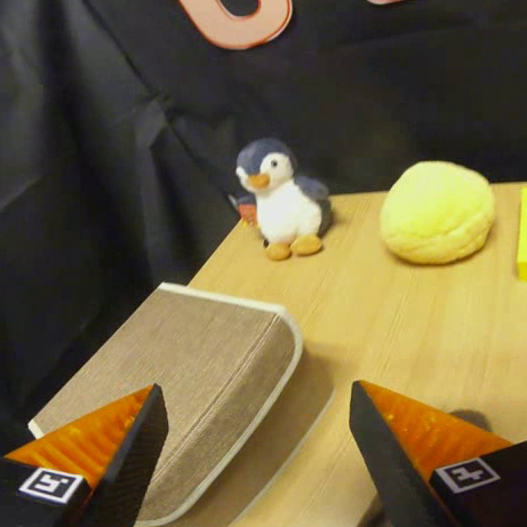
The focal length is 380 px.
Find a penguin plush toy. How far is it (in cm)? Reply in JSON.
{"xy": [282, 201], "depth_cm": 63.7}
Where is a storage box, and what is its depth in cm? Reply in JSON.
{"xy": [188, 369], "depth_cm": 31.0}
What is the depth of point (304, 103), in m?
0.785
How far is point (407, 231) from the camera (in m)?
0.478
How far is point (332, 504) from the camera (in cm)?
28.5
